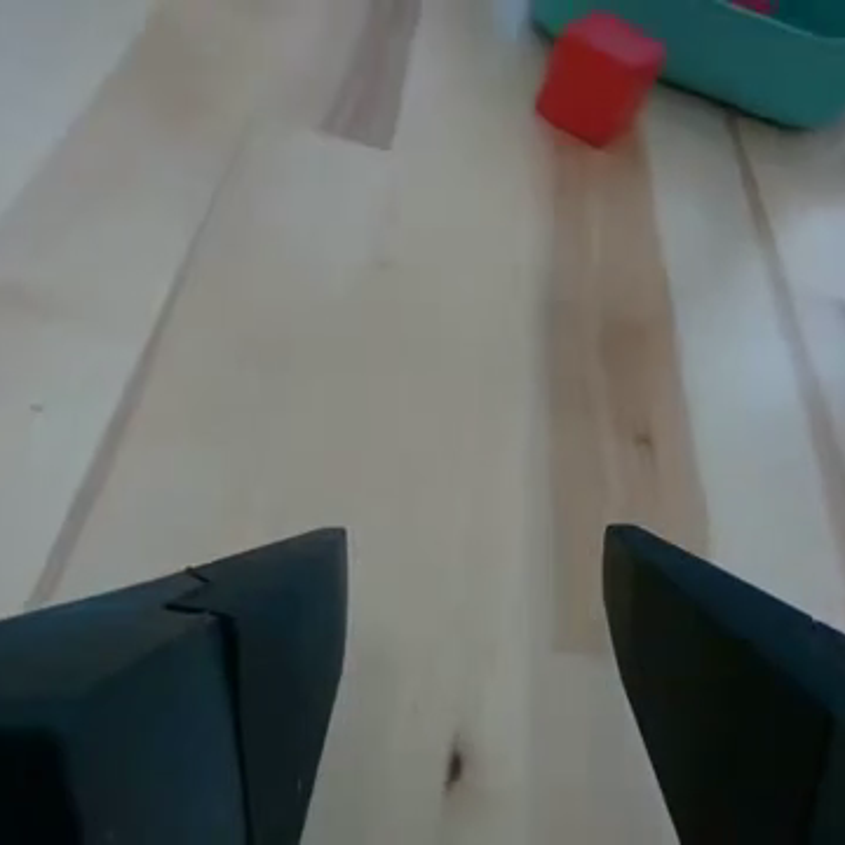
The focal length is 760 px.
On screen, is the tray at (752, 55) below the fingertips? No.
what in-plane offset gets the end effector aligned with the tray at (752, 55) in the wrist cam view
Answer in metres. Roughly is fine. 0.12 metres right, 0.09 metres up.
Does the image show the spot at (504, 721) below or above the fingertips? Below.
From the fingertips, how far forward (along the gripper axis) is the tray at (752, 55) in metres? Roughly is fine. 0.22 metres.
